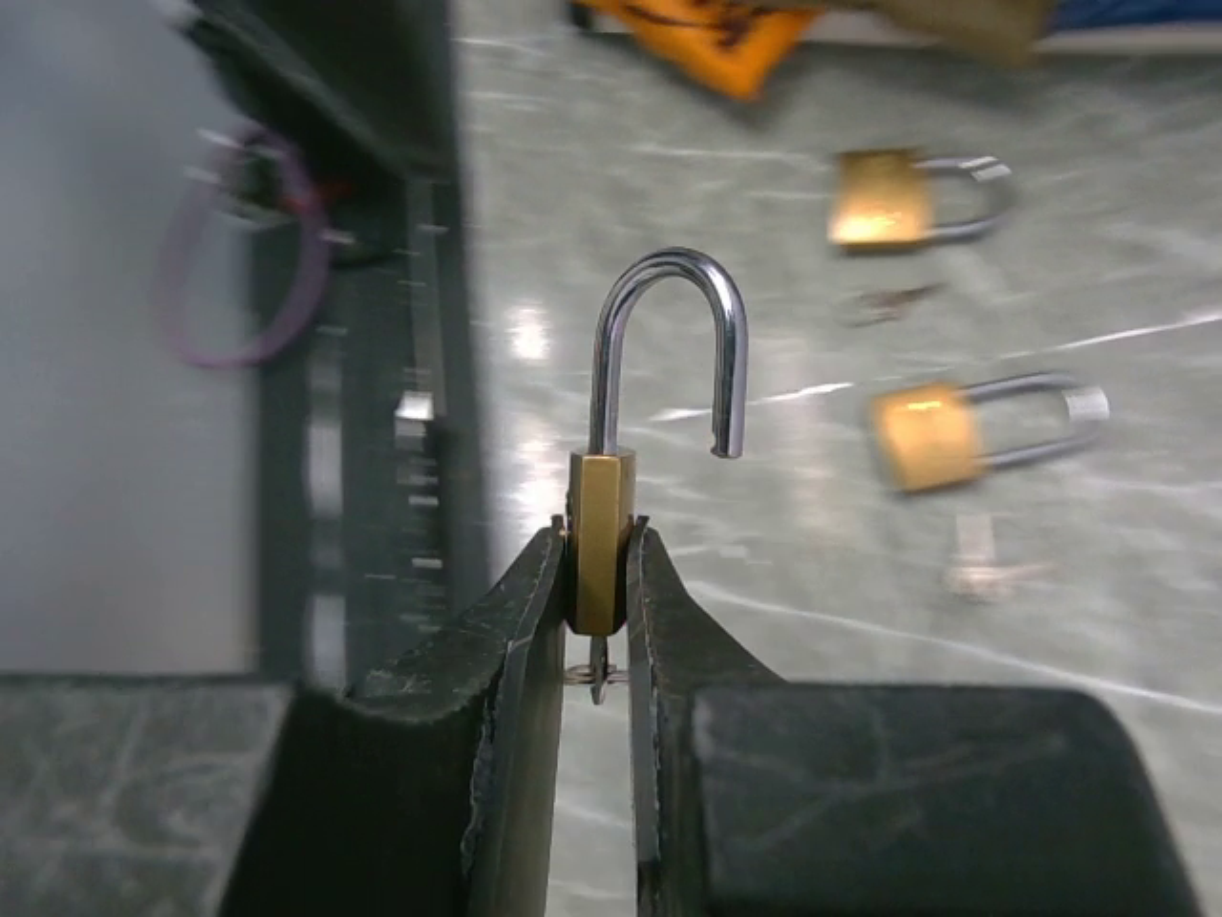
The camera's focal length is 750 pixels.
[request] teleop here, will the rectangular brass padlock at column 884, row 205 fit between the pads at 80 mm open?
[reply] yes
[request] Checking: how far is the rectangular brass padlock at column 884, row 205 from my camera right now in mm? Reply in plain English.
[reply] Somewhere near 448 mm.
